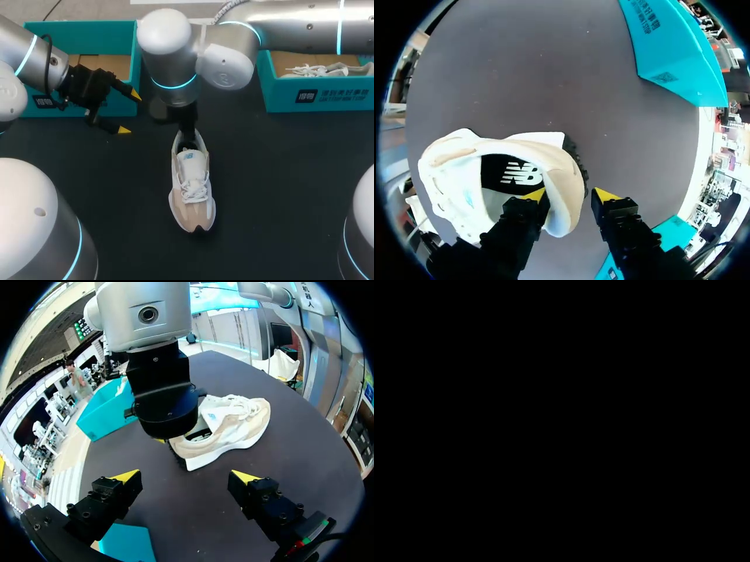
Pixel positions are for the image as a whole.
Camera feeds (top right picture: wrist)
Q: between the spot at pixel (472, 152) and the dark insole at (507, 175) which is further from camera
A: dark insole at (507, 175)
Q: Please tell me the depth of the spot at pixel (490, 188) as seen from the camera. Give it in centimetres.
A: 12.5
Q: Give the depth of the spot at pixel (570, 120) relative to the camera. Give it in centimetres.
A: 17.2
